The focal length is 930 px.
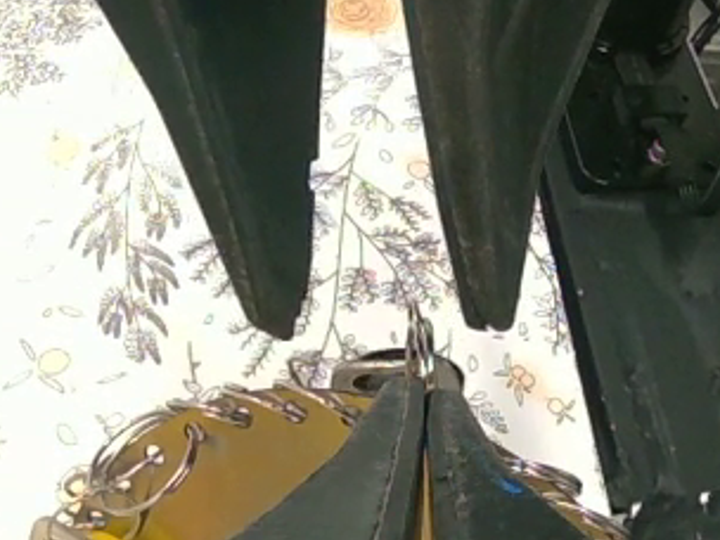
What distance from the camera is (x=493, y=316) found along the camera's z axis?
134 millimetres

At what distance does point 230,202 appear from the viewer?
139 millimetres

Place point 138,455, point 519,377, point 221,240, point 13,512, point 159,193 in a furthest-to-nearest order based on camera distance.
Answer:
point 159,193 → point 519,377 → point 13,512 → point 138,455 → point 221,240

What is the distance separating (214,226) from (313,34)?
4.6 cm

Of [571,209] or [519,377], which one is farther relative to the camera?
[571,209]

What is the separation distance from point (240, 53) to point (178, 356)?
16.9 centimetres

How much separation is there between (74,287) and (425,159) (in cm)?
13.7

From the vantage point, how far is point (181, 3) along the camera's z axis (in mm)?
130

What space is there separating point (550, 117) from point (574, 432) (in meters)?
0.169

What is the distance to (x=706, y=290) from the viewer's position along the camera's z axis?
1.099ft

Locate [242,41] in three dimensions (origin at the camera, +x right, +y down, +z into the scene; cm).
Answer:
(-1.8, -3.5, 14.3)

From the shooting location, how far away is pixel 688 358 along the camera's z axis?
0.317 metres

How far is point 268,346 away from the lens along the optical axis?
0.301 metres

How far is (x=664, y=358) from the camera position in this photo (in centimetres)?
31.6

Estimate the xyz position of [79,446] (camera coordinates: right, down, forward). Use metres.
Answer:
(-0.081, 0.051, 0.275)

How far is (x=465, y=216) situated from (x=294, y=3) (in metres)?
0.058

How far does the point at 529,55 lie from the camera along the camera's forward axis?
14.2 cm

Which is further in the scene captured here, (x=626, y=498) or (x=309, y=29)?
(x=626, y=498)

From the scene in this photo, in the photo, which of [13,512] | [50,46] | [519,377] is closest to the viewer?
[13,512]

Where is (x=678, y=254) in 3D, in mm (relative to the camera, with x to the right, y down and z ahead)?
(121, -6, 345)

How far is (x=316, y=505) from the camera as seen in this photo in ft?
0.306

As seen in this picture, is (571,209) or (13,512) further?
(571,209)

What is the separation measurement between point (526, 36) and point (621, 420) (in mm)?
190
